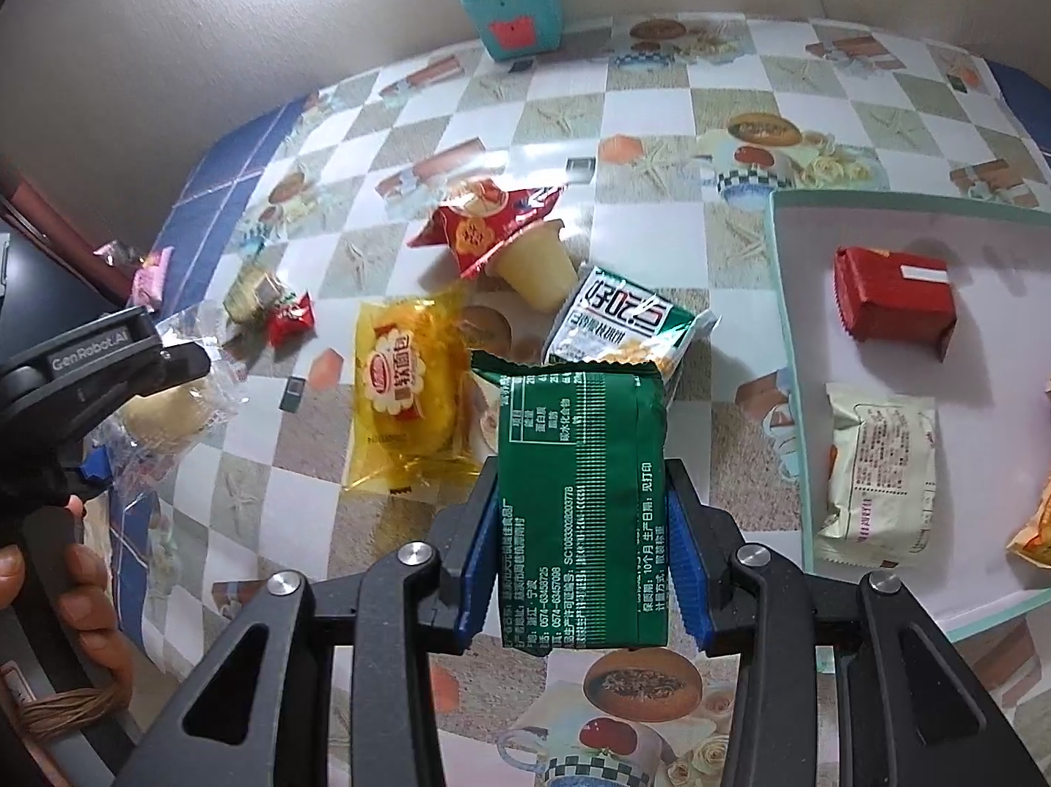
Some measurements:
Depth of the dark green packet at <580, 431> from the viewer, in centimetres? It's about 10.0 cm away.
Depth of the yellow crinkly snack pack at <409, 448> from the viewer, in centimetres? It's about 19.6 cm away.
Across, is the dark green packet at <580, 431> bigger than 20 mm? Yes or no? yes
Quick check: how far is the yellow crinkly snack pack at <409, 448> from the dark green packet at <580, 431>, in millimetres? Looks like 127 mm.
